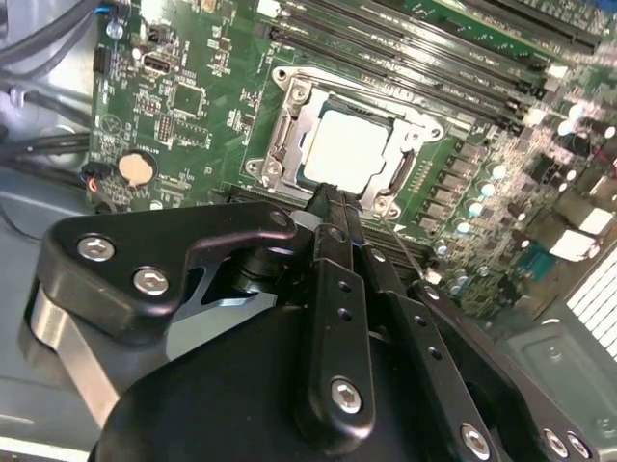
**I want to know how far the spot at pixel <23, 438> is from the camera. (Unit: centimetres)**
12.4cm

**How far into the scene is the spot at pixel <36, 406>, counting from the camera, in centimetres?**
13.6cm

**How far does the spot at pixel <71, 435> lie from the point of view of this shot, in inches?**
5.1in

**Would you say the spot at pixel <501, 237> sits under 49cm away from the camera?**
Yes

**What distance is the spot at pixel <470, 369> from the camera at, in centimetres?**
9.7cm

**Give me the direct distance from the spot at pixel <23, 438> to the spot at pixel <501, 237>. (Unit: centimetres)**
27.0cm

